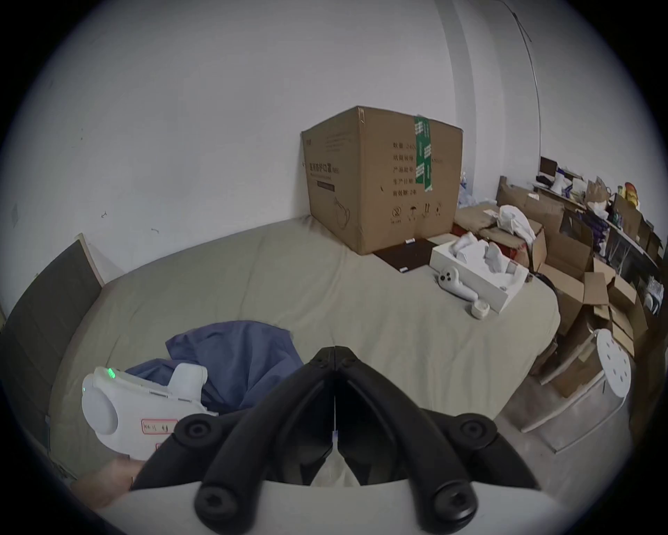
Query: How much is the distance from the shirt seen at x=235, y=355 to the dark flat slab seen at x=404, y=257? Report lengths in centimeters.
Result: 57.8
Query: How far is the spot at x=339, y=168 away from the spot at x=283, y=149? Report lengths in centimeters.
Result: 48.2
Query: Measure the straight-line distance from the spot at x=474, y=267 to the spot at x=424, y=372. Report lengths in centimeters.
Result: 34.2
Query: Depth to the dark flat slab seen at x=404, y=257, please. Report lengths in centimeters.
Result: 65.1
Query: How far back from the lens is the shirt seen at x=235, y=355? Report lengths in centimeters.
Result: 34.0
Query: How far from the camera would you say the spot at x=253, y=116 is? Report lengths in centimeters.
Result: 76.4
